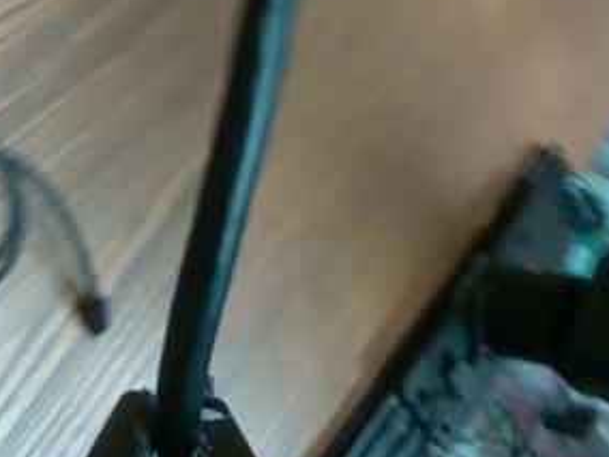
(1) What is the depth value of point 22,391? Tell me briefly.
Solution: Looks like 337 mm.
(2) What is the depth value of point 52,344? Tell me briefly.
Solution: Looks like 346 mm.
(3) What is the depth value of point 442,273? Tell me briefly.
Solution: Looks like 538 mm.
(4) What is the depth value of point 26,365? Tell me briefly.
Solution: Looks like 338 mm.
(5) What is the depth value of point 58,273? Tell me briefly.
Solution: Looks like 346 mm.
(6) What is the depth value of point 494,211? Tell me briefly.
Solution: Looks like 572 mm.
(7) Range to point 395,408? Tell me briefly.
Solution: Estimated at 486 mm.
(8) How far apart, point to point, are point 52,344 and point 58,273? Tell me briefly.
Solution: Looks like 36 mm.
